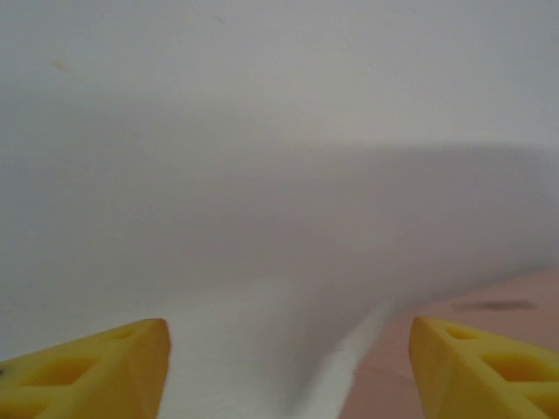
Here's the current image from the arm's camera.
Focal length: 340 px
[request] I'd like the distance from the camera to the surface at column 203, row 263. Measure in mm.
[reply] Somewhere near 155 mm.
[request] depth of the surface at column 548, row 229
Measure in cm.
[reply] Roughly 28.4 cm from the viewpoint.
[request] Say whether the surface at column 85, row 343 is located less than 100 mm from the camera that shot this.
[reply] Yep.
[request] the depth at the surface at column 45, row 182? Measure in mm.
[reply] About 135 mm.
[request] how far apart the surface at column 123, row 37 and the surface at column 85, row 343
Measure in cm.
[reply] My estimate is 14.4 cm.
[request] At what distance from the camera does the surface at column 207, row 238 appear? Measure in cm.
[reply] Maybe 15.8 cm.
